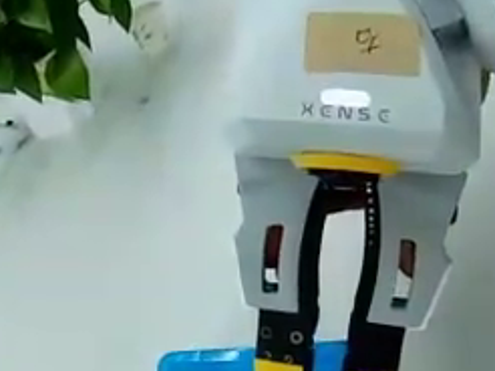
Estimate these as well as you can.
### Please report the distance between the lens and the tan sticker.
0.092 m.

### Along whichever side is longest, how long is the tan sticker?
0.026 m.

